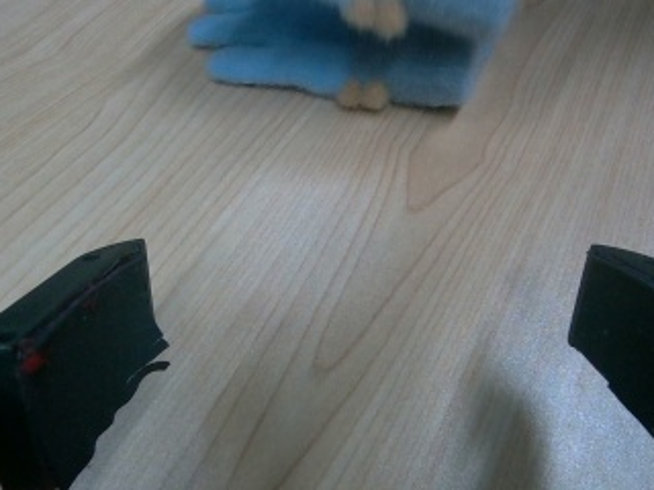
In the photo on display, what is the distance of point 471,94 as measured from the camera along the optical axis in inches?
6.69

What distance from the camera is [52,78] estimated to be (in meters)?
0.189

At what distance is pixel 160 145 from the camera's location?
0.535 feet

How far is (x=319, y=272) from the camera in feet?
0.429

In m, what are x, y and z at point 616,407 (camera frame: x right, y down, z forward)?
(0.069, 0.039, 0.107)

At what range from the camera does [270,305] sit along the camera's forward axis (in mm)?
126

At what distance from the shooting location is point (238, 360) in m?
0.118

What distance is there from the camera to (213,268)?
13.3cm

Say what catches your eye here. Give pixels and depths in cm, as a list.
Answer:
- blue sock [297,56]: 17.3 cm

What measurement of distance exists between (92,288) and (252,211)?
8.2 cm

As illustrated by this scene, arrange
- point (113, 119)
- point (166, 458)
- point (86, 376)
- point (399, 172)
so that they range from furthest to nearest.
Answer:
point (113, 119) → point (399, 172) → point (166, 458) → point (86, 376)

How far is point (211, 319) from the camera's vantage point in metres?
0.124

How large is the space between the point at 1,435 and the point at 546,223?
0.139 metres

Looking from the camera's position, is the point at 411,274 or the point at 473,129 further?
the point at 473,129

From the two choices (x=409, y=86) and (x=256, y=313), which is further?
(x=409, y=86)

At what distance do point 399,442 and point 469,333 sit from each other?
3.4 cm

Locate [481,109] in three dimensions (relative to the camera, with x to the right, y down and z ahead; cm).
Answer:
(5.7, -5.1, 16.6)

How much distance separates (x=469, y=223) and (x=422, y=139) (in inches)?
1.51
